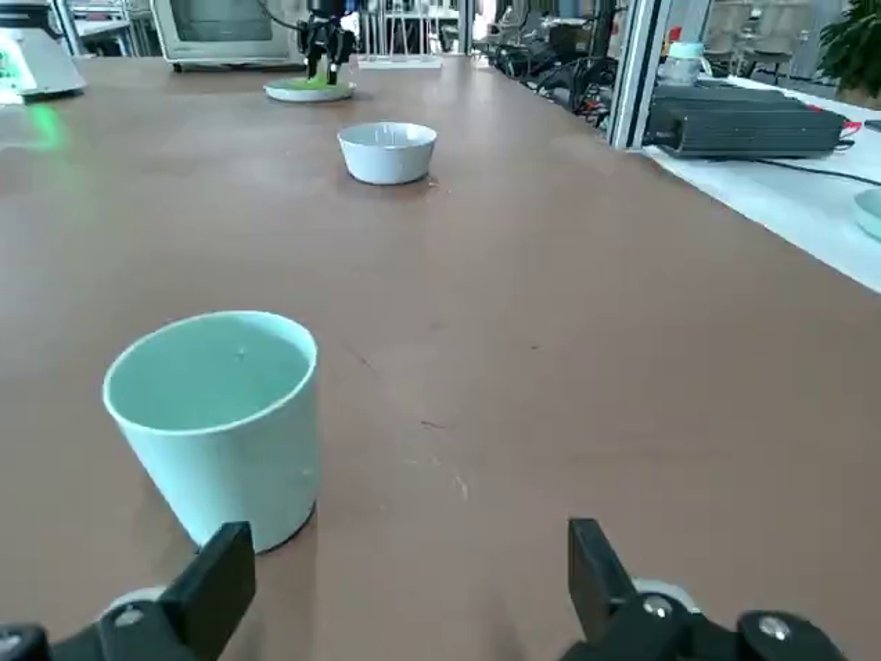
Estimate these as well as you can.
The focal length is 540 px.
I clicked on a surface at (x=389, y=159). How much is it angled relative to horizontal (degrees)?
78
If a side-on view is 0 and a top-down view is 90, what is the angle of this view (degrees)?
33
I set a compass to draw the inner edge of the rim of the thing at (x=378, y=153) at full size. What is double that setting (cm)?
11
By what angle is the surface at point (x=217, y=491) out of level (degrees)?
83
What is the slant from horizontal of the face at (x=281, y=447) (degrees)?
83
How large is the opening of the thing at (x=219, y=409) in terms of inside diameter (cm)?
7
